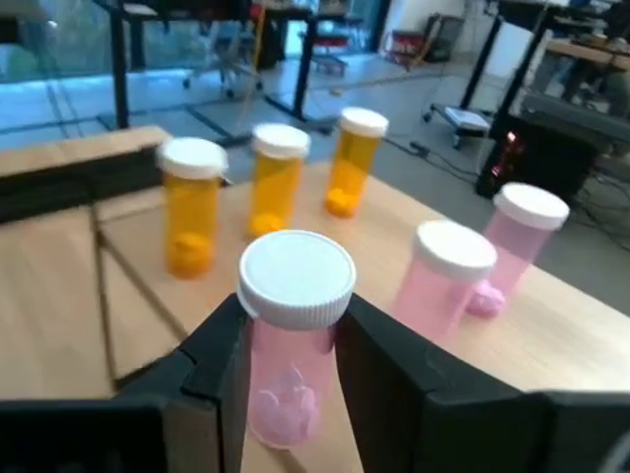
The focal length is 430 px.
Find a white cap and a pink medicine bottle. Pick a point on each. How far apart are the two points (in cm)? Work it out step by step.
White cap: at (297, 275), depth ≈ 8.9 cm
Pink medicine bottle: at (530, 216), depth ≈ 17.6 cm
Offset in the image plane ≈ 10.8 cm
Depth offset = 17.6 - 8.9 = 8.7 cm
Straight-line distance = √(offset in the image plane² + depth offset²) = √(10.8² + 8.7²) = 13.9 cm
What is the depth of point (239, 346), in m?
0.078
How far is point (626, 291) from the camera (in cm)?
192.2
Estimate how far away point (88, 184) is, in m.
0.511
